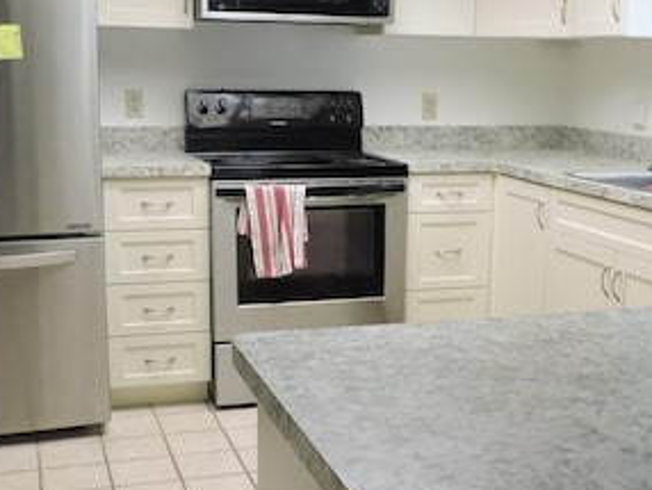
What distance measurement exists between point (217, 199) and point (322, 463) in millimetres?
2775

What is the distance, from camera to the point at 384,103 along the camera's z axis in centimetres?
446

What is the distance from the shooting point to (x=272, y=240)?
3.67 m

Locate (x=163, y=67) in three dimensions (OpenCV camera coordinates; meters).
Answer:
(-0.65, -0.71, 4.14)

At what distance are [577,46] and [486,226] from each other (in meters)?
1.10

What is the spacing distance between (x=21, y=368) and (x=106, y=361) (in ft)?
0.90

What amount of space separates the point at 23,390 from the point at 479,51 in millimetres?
2427

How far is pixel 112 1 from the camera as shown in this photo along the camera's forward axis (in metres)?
3.83

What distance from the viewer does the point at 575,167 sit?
3893 mm

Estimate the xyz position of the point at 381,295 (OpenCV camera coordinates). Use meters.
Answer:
(0.22, 0.19, 3.96)

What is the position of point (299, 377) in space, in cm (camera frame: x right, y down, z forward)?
(-3, 15, 120)

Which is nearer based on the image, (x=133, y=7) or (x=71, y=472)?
(x=71, y=472)

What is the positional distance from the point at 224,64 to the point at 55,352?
1.42m

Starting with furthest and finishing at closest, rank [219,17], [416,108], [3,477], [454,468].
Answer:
1. [416,108]
2. [219,17]
3. [3,477]
4. [454,468]

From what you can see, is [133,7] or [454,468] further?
[133,7]

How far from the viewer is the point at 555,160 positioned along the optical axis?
4.17 metres

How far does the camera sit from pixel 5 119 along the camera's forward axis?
322 centimetres

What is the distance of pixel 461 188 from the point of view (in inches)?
158

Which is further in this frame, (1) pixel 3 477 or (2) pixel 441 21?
(2) pixel 441 21

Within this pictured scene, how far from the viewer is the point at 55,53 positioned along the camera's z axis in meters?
3.25

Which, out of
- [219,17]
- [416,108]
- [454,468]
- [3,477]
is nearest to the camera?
[454,468]

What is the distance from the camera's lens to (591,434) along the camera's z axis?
3.25 feet

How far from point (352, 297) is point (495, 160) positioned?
2.63 ft
